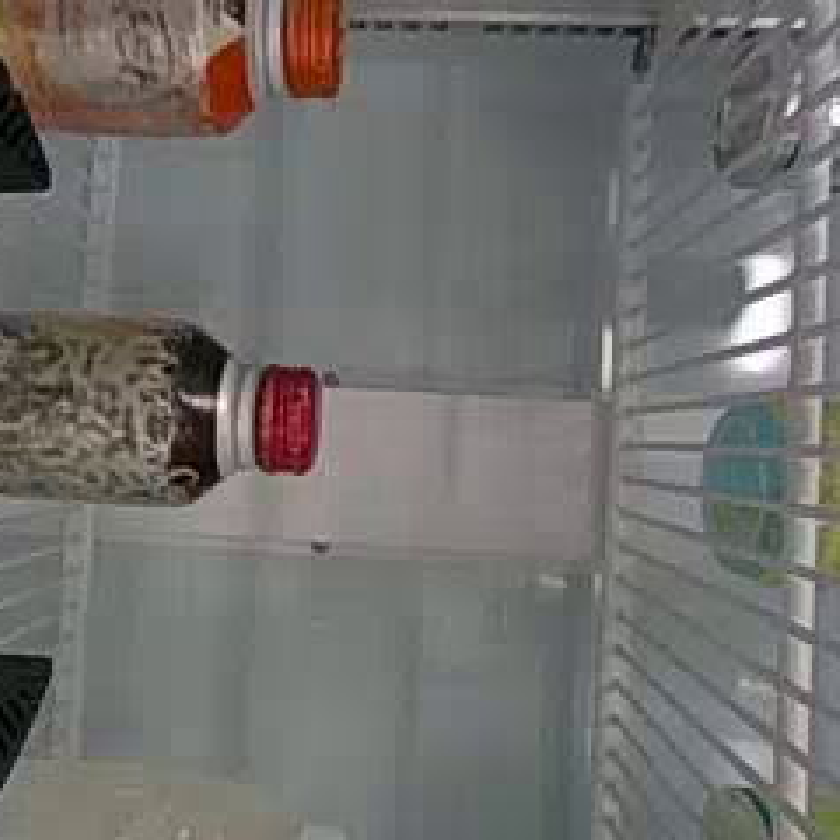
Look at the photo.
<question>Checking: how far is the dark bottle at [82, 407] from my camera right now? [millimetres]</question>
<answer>239 mm</answer>
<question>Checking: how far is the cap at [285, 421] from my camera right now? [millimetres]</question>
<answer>249 mm</answer>
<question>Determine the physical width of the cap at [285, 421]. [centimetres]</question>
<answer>2.1 cm</answer>
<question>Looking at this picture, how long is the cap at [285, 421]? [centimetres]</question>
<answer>3.5 cm</answer>
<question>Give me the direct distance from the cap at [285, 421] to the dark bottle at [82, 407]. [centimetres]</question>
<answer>6.4 cm</answer>
